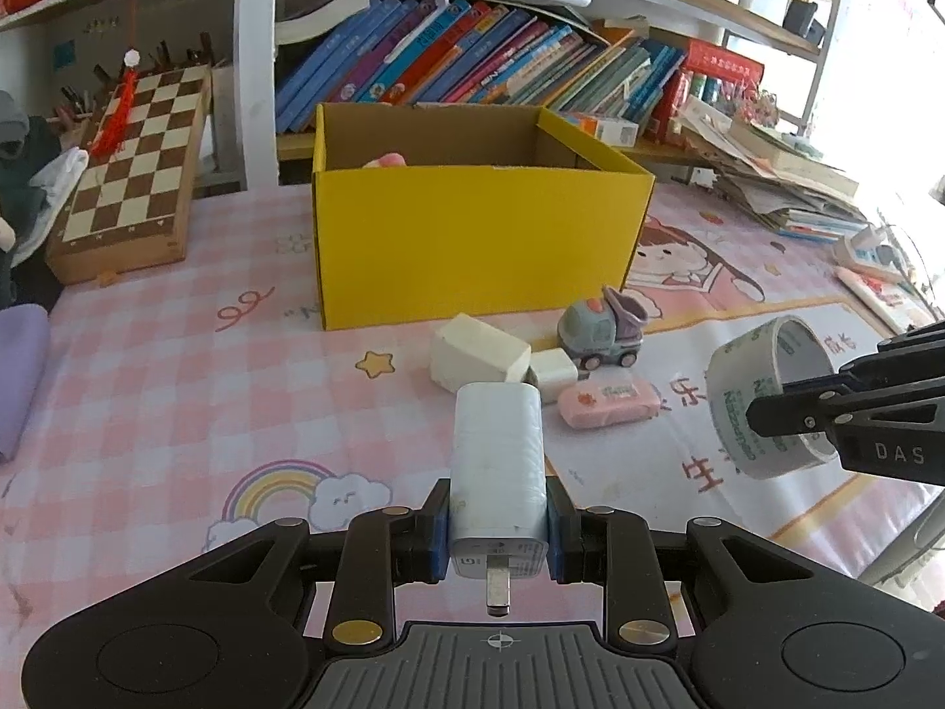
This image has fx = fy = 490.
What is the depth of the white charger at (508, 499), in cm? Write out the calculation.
Physical size ≈ 2.5 cm
Edge pixels: (449, 499), (547, 499)
Size in pixels = 547 - 449 = 98 px
Depth = focal length · physical size / size in pixels = 490 · 2.5 / 98 = 12.5 cm
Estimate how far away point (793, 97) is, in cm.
73.2
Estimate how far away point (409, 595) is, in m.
0.204
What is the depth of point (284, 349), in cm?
31.1
